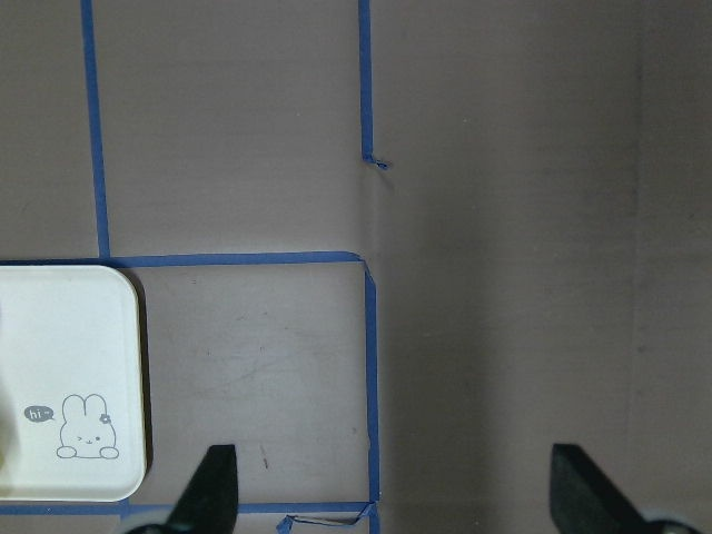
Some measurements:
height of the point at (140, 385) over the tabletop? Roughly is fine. 0 inches
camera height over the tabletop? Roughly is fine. 18 inches
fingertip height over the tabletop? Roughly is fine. 12 inches
